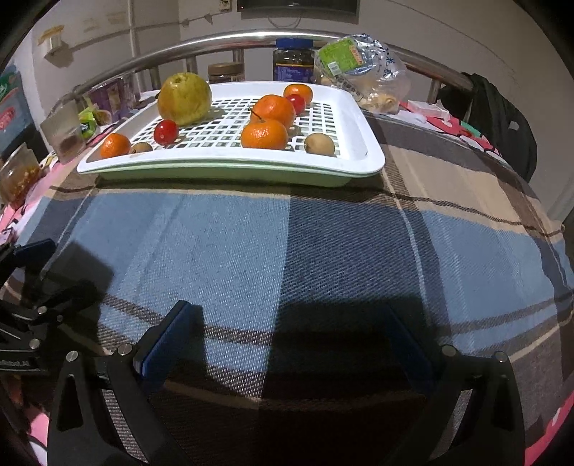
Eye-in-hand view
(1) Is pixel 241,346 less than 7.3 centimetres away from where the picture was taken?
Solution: no
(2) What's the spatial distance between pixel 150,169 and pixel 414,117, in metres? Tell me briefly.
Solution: Straight-line distance, pixel 150,169 to pixel 414,117: 0.458 metres.
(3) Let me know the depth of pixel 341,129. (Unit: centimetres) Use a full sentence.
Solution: From where the picture was taken, pixel 341,129 is about 22.6 centimetres away.
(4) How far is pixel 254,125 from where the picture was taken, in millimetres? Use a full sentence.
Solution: The distance between the lens and pixel 254,125 is 160 millimetres.
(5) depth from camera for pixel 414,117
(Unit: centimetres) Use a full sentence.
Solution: In camera coordinates, pixel 414,117 has a depth of 33.8 centimetres.
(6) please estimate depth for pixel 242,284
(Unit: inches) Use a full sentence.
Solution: The range from the camera to pixel 242,284 is 4.8 inches.
